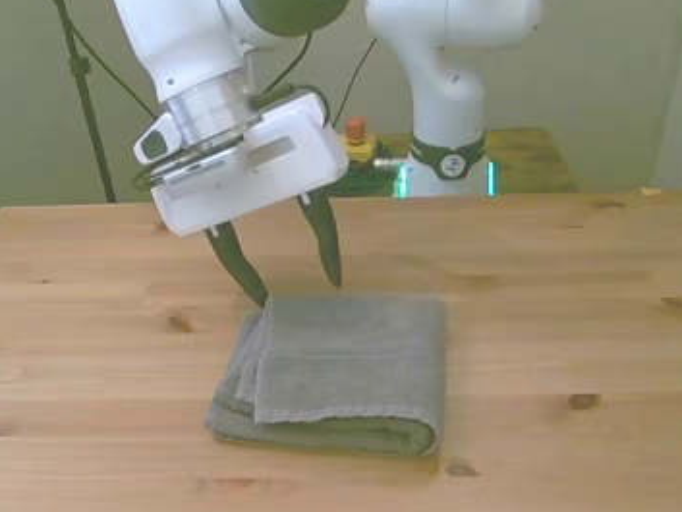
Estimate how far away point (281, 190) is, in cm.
70.2
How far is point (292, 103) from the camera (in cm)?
68.0
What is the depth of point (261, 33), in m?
0.671
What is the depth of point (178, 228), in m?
0.759
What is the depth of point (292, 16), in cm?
62.6
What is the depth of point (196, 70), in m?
0.665
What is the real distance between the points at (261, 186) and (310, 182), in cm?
4.9
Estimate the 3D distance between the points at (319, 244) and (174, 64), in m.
0.207
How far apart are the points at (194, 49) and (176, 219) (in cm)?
17.4
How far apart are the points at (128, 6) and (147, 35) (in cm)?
2.9
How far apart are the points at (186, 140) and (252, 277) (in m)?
0.158
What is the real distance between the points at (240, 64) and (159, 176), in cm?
13.6
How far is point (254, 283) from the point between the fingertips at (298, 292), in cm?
4.7
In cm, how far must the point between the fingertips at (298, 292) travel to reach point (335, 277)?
4.9
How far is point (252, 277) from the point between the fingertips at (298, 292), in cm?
5.0
